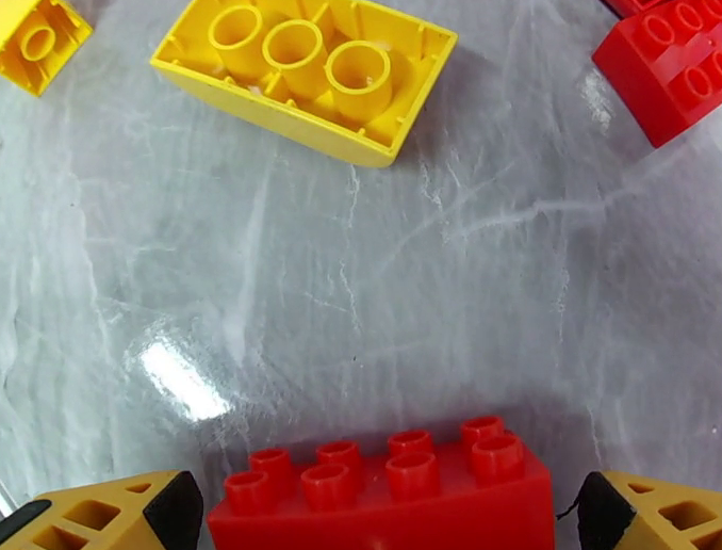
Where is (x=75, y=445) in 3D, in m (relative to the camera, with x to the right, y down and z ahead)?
(-0.087, 0.050, 0.106)

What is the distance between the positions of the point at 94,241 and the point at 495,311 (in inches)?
4.25

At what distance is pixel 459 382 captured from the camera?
9.9 cm

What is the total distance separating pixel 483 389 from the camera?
0.098 metres

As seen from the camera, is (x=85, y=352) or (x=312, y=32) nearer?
(x=312, y=32)

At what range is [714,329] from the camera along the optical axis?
93mm

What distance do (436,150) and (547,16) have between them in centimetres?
5.6

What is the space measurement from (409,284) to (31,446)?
0.437 ft

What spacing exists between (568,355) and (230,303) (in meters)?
0.081

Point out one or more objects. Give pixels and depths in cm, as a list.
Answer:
- desk (374,274): 10.2 cm

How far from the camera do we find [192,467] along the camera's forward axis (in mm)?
102

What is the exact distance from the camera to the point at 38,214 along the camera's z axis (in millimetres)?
113

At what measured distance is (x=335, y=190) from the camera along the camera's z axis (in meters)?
0.104

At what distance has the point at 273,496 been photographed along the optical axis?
2.84 inches

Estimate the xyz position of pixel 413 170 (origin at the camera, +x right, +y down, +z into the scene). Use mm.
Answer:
(12, -25, 103)

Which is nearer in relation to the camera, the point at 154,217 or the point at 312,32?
the point at 312,32

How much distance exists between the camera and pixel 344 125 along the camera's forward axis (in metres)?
0.095
